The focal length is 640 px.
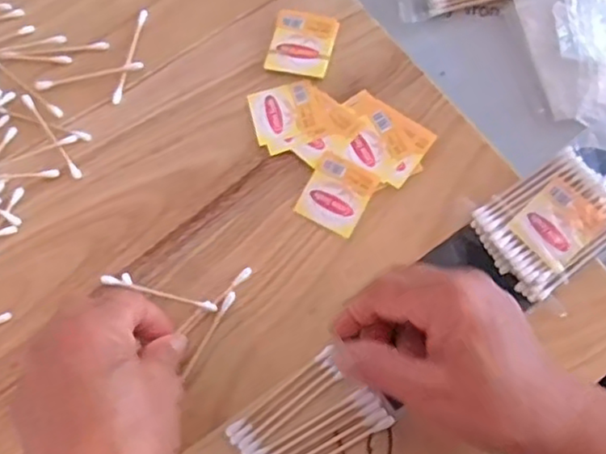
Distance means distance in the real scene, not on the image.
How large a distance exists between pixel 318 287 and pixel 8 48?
0.881ft

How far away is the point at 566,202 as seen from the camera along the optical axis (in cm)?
35.2

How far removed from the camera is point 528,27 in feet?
1.487

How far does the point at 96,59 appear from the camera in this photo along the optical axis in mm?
442

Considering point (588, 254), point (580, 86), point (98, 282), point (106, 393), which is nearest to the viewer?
point (106, 393)

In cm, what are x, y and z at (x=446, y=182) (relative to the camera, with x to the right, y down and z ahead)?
(8.8, -2.7, 38.5)

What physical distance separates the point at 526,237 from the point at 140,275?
227 millimetres

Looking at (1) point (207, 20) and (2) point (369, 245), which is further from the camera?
(1) point (207, 20)

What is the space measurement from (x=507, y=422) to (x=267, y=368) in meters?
0.147

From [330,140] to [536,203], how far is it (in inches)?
5.20

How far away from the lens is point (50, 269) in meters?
0.400

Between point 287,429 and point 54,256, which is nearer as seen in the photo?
point 287,429

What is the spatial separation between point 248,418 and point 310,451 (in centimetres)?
3.8

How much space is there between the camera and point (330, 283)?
378 millimetres

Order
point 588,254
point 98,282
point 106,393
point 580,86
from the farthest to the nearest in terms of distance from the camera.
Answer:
point 580,86
point 98,282
point 588,254
point 106,393

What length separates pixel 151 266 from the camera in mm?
392

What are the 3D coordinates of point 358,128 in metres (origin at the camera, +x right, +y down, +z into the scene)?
(0.035, -0.062, 0.401)

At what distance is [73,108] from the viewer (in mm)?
432

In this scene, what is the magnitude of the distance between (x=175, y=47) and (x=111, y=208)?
0.385 ft

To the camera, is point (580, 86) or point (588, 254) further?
point (580, 86)

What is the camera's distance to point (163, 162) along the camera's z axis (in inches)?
16.25

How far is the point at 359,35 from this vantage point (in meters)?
0.420

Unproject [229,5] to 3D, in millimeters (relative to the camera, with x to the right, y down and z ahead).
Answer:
(-50, -152, 441)
